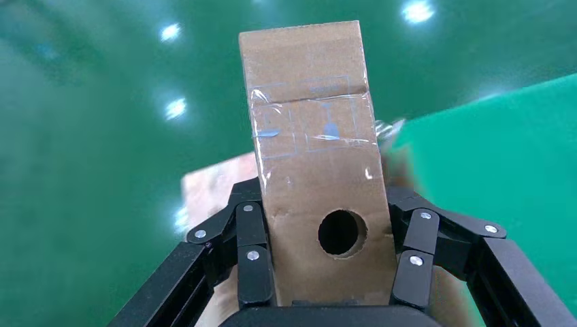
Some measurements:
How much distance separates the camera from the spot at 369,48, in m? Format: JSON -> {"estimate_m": 0.669}
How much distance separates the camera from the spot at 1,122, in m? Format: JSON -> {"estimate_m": 0.916}
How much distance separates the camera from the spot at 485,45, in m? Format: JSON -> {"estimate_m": 0.601}
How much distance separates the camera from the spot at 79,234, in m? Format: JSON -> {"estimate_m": 0.731}
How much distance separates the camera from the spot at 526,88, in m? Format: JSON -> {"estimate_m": 0.558}
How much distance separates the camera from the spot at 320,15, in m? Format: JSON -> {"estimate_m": 0.730}
